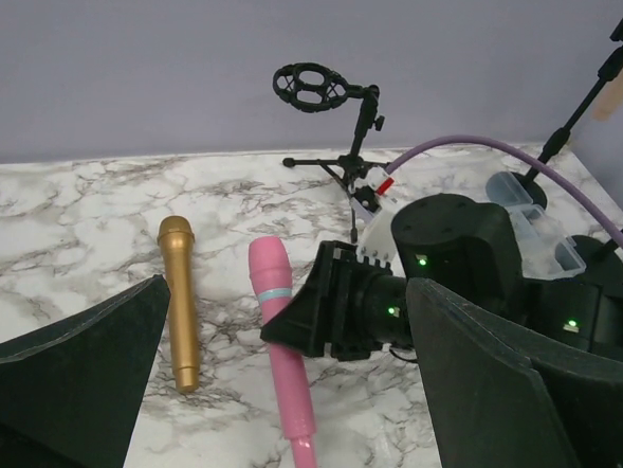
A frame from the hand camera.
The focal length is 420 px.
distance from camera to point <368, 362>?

Point <368, 362> is at a depth of 52.1 centimetres.

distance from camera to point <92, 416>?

Point <92, 416> is at a depth of 9.6 centimetres.

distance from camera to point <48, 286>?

Point <48, 286> is at a depth of 52.0 centimetres.

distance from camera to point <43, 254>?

Point <43, 254> is at a depth of 54.6 centimetres.

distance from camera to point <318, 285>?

Point <318, 285> is at a depth of 35.0 centimetres.

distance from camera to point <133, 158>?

Point <133, 158> is at a depth of 67.7 centimetres.

